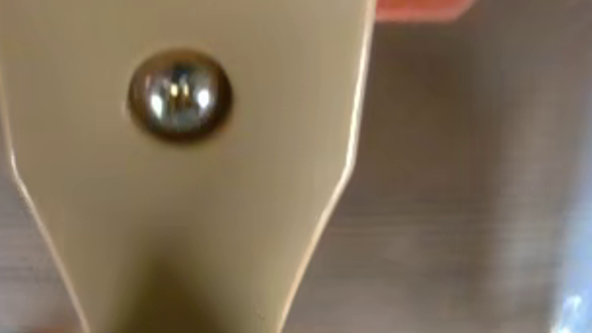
Which of the spot at [63, 226] and the spot at [437, 316] is at the greater distance from the camera?
the spot at [437, 316]
Which of the spot at [242, 133] and the spot at [2, 252] is at the greater distance from the camera?
the spot at [2, 252]
Which of the spot at [470, 302] and the spot at [240, 162] is at the greater distance from the camera?
the spot at [470, 302]
need distance the spot at [2, 252] to the spot at [437, 316]
(in cm)
13 cm
In this picture, how far from the camera is the spot at [503, 320]? (in cm)
20 cm
dist the spot at [240, 162] to the spot at [63, 226]? (in cm)
2 cm
